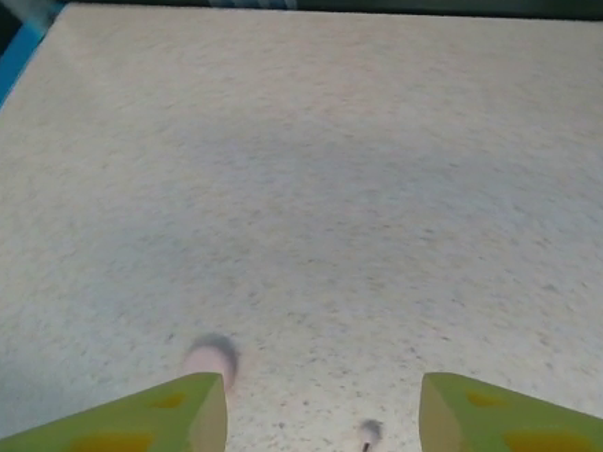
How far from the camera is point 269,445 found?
44.3cm

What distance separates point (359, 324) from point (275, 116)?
251 mm

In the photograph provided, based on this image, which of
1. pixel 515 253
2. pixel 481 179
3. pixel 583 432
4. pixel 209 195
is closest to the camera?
pixel 583 432

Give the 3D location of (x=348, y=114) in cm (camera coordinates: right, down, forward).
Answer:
(4.9, -11.6, 55.7)

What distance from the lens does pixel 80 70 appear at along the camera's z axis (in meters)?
0.716

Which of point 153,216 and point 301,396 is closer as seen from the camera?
point 301,396

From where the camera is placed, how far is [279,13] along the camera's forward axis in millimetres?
652

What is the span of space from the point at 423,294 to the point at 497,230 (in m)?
0.086

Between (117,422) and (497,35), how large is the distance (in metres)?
0.569

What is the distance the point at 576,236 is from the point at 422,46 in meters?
0.258

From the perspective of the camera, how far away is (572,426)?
2.75 inches

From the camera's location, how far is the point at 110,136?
0.645 metres

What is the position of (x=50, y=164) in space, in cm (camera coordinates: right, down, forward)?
(-30.6, -7.6, 65.6)

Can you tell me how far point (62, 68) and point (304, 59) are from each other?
35.2 cm

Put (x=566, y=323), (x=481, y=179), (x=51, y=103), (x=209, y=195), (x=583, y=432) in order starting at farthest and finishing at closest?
1. (x=51, y=103)
2. (x=209, y=195)
3. (x=481, y=179)
4. (x=566, y=323)
5. (x=583, y=432)

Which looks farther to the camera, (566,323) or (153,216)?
(153,216)

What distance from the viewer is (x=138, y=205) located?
0.589m

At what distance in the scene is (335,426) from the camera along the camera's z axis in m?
0.434

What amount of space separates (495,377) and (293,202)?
24.0 cm

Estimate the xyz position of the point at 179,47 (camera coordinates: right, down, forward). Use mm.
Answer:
(-156, -228, 677)

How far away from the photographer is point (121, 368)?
51.1 centimetres

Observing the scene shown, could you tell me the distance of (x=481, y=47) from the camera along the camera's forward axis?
1.783ft

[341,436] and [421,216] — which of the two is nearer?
[341,436]
